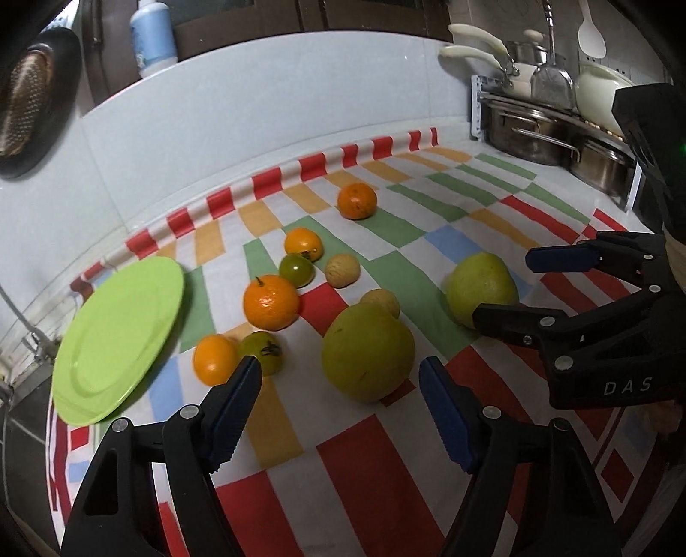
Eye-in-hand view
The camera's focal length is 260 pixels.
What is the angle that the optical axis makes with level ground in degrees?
42
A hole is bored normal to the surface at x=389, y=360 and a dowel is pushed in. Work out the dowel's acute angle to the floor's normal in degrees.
53
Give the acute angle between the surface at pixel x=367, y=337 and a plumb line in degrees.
70
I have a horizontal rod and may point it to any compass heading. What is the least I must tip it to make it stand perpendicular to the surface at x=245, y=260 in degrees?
90
